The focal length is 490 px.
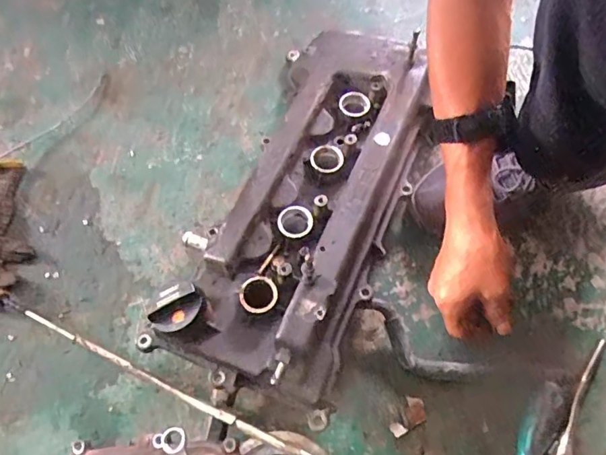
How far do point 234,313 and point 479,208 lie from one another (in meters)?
0.249

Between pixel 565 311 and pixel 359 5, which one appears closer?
pixel 565 311

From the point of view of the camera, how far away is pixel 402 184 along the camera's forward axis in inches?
22.89

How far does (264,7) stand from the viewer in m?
0.754

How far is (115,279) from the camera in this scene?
22.47 inches

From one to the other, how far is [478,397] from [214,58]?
0.553 meters

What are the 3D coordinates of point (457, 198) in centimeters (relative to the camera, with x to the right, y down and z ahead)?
(13.6, -2.5, 43.5)

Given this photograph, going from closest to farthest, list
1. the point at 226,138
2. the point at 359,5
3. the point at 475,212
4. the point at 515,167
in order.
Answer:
the point at 475,212, the point at 515,167, the point at 226,138, the point at 359,5

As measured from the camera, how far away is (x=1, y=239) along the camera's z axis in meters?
0.578

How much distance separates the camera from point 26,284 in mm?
563

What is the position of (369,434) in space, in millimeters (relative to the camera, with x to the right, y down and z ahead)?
(68, 212, 506)

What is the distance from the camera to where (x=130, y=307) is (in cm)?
56.1

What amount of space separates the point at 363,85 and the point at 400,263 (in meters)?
0.218

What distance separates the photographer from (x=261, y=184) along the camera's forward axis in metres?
0.531

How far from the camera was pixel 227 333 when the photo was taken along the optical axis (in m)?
0.479

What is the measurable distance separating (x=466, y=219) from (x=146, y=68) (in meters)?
0.490

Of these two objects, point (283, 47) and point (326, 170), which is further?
point (283, 47)

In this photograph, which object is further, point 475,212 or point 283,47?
point 283,47

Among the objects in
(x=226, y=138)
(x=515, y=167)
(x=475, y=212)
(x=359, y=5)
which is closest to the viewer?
(x=475, y=212)

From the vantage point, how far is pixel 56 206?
60.7 cm

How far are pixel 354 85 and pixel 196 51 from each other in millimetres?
259

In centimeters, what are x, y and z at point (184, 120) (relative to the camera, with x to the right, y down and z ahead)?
(-15.8, -14.4, 66.1)

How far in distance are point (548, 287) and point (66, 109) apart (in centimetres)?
64.4
